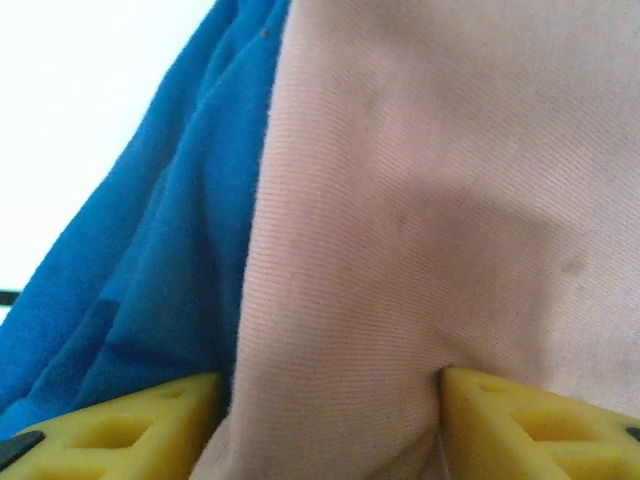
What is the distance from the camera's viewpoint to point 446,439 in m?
0.086

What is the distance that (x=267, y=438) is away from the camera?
0.069 m

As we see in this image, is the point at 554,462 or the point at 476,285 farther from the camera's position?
the point at 476,285

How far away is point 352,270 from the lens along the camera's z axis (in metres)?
0.071

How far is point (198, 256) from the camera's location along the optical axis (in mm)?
81

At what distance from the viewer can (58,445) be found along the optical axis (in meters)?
0.061

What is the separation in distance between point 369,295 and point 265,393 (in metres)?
0.025

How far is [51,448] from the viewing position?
0.060 meters

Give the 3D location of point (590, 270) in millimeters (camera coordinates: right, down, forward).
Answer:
(63, 6, 91)

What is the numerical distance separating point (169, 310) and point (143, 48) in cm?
7.2

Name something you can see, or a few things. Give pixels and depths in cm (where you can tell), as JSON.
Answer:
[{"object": "blue tee", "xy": [170, 230], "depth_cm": 7.9}, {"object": "pink tee", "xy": [420, 199]}]

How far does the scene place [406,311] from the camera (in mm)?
80

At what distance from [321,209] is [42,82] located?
83 mm

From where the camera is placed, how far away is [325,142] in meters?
0.066

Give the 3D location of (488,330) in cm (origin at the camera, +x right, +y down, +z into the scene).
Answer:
(3.9, 2.0, 9.0)

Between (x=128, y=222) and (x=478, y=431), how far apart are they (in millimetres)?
83

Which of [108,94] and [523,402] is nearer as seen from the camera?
[523,402]
